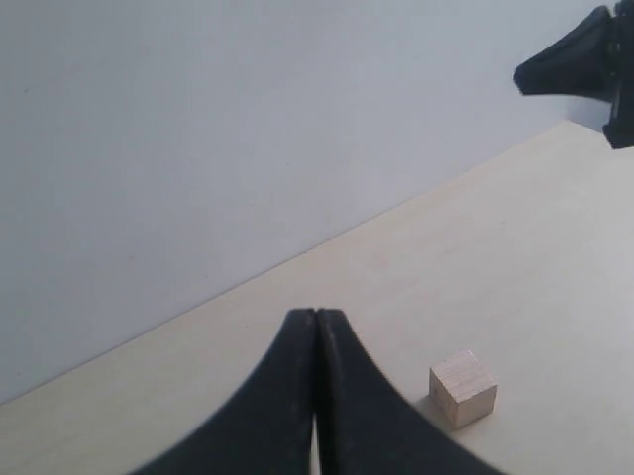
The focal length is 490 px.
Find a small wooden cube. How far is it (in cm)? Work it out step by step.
Position in the image: (463, 388)
Edge pixels: (436, 402), (490, 374)
Span in pixels = √((490 − 436)² + (402 − 374)²) = 61 px
True span ≈ 6.7 cm
Depth = focal length × true span ÷ span in pixels = 490 × 6.7 ÷ 61 = 53.8 cm
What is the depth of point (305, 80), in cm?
63.1
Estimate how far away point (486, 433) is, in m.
0.514
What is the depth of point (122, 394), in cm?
60.5
